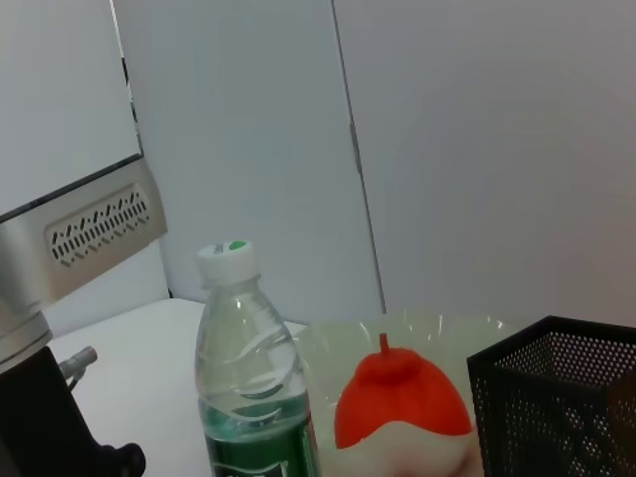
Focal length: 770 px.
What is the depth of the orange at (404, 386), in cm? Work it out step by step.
Physical size ≈ 7.0 cm
Edges: (342, 393), (451, 382)
Apparent size = sqrt((451 - 342)^2 + (393 - 382)^2) = 110 px
Distance from the camera = focal length * physical size / apparent size = 770 * 7.0 / 110 = 49.0 cm
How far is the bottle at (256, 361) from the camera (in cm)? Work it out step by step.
Physical size ≈ 5.6 cm
Edges: (195, 371), (298, 355)
Apparent size = sqrt((298 - 195)^2 + (371 - 355)^2) = 104 px
Distance from the camera = focal length * physical size / apparent size = 770 * 5.6 / 104 = 41.5 cm
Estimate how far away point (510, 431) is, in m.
0.366
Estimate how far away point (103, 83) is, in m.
0.990
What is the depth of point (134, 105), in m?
1.011
